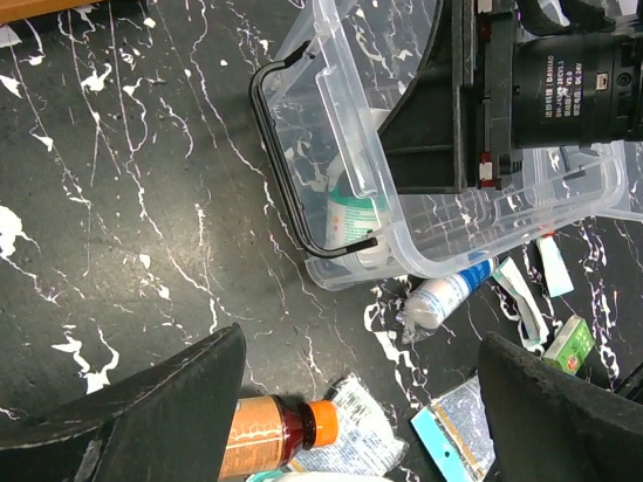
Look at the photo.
If the picture loses rows of pixels from its top, does the white bottle near (438,297) outlast the brown bottle near (269,432)? Answer: no
If the brown bottle near (269,432) and the white bottle near (438,297) were swept rightward together in the camera's view, which of the white bottle near (438,297) or the brown bottle near (269,432) would be at the back, liable to be bumped from behind? Answer: the brown bottle
Would pushing the brown bottle near (269,432) to the left, as seen from the camera, move it toward the white bottle near (438,297)? Answer: no
